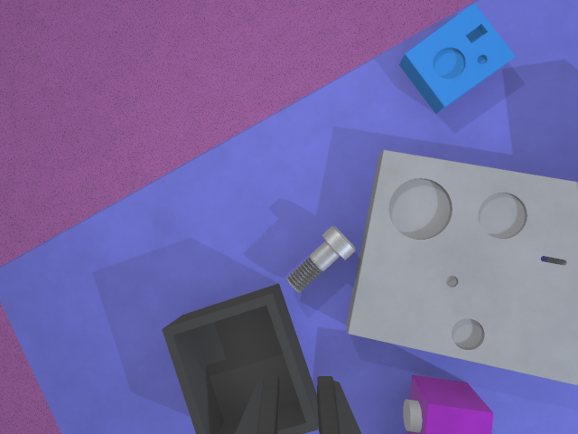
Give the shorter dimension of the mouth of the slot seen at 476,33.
0.9 cm.

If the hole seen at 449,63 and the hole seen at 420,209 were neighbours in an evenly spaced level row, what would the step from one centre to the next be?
12.8 cm.

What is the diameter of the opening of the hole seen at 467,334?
2.7 cm.

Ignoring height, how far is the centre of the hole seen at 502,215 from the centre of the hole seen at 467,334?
10.5 cm.

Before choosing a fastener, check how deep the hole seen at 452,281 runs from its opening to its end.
0.3 cm.

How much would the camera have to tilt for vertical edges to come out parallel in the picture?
84 deg.

